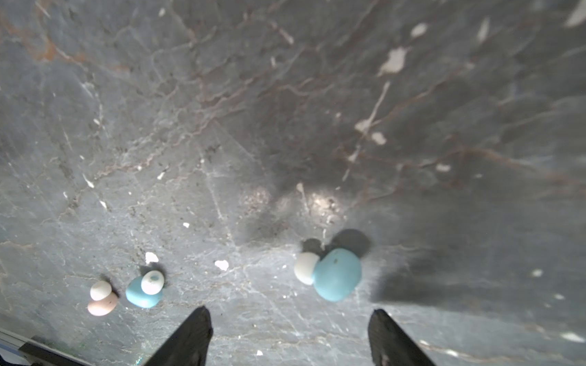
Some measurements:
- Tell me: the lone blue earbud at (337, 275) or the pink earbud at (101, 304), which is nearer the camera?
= lone blue earbud
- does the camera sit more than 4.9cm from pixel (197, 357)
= yes
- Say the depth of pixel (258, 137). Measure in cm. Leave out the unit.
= 8.5
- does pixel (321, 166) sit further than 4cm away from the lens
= yes
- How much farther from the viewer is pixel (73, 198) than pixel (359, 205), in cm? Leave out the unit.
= 5.1
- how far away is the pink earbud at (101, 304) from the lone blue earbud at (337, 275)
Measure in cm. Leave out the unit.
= 17.8
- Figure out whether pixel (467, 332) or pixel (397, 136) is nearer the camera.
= pixel (397, 136)
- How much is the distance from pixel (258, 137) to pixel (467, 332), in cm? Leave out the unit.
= 11.3
